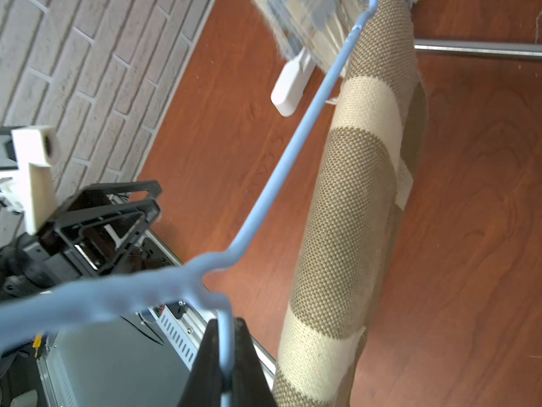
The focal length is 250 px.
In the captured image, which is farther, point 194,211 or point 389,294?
point 194,211

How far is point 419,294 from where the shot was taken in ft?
1.135

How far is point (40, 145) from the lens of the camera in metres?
0.173

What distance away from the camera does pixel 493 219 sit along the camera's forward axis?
0.331 m

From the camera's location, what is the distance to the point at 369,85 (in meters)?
0.161

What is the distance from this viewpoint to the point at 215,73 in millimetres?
579

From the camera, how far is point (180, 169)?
0.574 m

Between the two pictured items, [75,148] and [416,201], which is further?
[75,148]

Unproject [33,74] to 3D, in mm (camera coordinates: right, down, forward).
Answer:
(-497, -252, 426)

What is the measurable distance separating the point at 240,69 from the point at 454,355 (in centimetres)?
56.6

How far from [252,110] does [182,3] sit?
0.400m

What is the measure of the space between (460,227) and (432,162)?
0.267 ft

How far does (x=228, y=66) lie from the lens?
0.563m

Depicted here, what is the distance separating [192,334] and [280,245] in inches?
9.68

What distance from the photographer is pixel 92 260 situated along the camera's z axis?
19.7 centimetres

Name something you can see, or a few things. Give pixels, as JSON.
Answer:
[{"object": "blue hanger", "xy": [289, 162]}]

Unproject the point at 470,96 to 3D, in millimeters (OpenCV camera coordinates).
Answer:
(250, -129, 361)

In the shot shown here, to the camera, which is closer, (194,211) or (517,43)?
(517,43)
